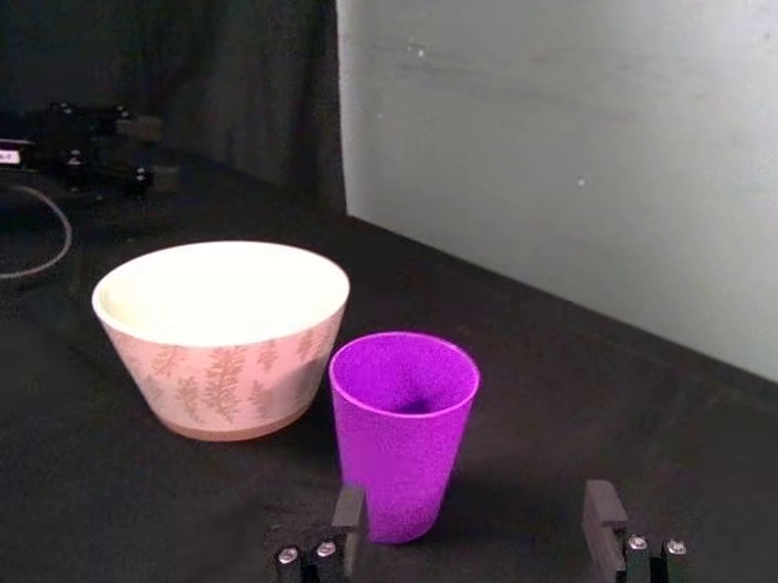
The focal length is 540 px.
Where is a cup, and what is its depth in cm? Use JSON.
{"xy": [404, 387], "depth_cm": 27.7}
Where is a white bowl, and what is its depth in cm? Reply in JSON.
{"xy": [221, 329], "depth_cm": 36.1}
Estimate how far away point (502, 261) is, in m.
0.90
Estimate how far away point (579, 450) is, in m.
0.33
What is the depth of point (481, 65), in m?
0.81
